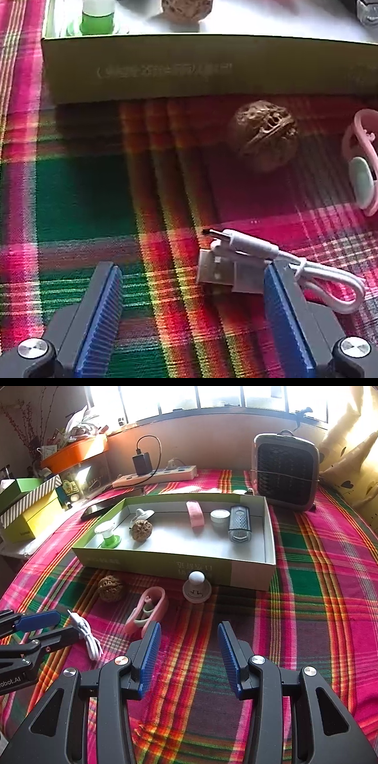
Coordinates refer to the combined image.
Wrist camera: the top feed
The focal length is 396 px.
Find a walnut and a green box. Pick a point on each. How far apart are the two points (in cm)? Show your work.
Walnut: pixel (264, 135), depth ≈ 14.4 cm
Green box: pixel (243, 66), depth ≈ 16.7 cm
Difference across the image ≈ 3.3 cm
Depth difference = 16.7 - 14.4 = 2.3 cm
Distance = √(difference across the image² + depth difference²) = √(3.3² + 2.3²) = 4.0 cm
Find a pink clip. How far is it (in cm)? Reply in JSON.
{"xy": [375, 160], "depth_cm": 15.0}
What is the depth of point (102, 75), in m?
0.157
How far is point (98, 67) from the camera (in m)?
0.153
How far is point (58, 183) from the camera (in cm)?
14.7
